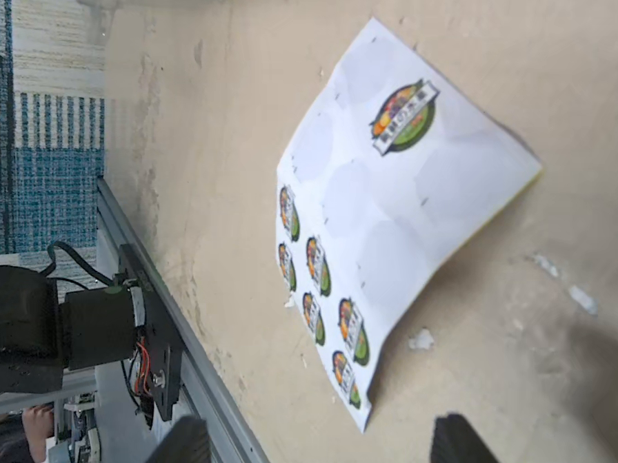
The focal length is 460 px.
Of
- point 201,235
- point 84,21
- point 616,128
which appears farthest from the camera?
point 84,21

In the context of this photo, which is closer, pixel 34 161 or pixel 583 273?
pixel 583 273

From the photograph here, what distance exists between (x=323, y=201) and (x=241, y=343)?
13.6cm

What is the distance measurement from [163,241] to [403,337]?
0.935ft

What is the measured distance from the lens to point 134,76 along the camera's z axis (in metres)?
0.453

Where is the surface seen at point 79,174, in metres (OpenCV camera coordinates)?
(-0.336, -0.081, 0.686)

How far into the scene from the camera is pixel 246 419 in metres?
0.267

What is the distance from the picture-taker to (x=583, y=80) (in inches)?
3.72

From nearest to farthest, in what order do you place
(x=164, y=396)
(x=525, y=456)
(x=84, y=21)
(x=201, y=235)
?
1. (x=525, y=456)
2. (x=201, y=235)
3. (x=164, y=396)
4. (x=84, y=21)

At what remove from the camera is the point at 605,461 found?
101 millimetres

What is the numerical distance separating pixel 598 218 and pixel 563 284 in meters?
0.016

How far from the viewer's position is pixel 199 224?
0.312 meters

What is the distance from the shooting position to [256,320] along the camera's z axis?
9.72 inches

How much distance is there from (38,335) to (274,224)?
25.7cm

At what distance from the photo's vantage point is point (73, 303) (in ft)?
1.339

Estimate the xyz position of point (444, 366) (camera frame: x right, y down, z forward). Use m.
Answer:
(0.039, 0.036, 0.138)

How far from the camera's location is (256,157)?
23.3 cm

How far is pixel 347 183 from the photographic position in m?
0.146

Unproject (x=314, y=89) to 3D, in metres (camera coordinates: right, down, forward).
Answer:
(0.002, -0.054, 0.182)

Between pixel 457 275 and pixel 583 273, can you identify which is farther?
pixel 457 275

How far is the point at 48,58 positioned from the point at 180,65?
0.400 metres

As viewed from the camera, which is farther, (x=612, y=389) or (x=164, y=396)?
(x=164, y=396)

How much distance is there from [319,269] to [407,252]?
4.5 cm
